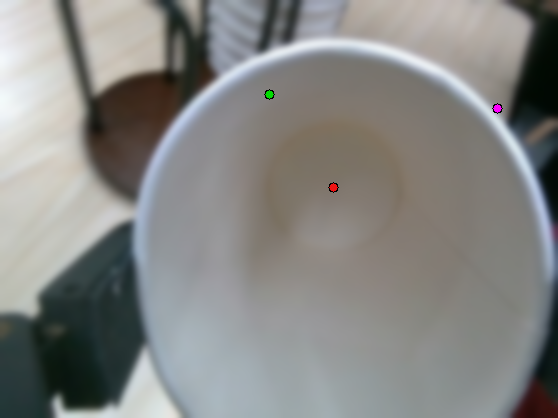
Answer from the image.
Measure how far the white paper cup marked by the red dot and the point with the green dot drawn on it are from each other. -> 6.7 cm
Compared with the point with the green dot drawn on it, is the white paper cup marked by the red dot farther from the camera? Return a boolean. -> true
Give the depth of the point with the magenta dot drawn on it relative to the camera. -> 36.7 cm
